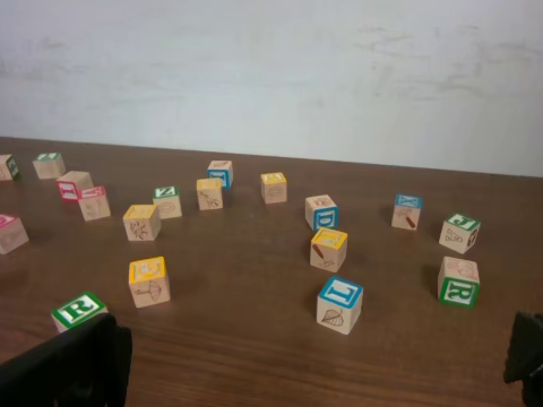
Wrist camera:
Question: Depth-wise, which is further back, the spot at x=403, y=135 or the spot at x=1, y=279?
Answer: spot at x=403, y=135

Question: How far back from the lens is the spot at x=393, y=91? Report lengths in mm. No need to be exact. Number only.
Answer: 545

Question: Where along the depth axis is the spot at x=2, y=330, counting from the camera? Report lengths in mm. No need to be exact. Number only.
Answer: 325

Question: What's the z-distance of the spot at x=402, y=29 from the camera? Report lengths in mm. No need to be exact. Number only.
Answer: 502

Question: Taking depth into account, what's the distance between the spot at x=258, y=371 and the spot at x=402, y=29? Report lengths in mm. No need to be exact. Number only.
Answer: 476

